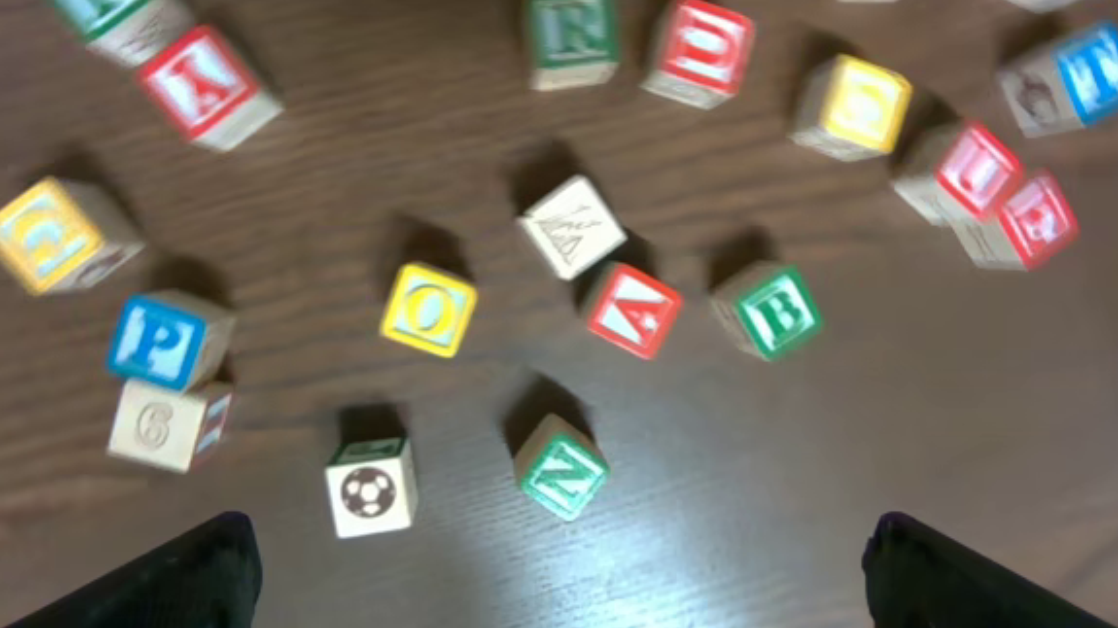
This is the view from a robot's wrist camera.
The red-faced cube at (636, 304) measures 34 mm across.
